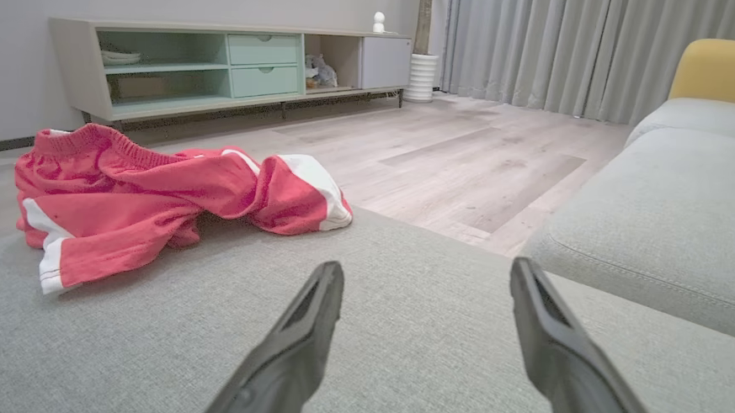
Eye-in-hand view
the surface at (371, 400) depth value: 0.2 metres.
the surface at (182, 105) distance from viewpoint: 2.0 metres.
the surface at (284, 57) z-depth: 2.3 metres.
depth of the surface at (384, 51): 2.8 metres.
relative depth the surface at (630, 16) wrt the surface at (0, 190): 1.4 metres.
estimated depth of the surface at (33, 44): 1.8 metres.
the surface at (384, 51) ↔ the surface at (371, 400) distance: 2.8 metres.
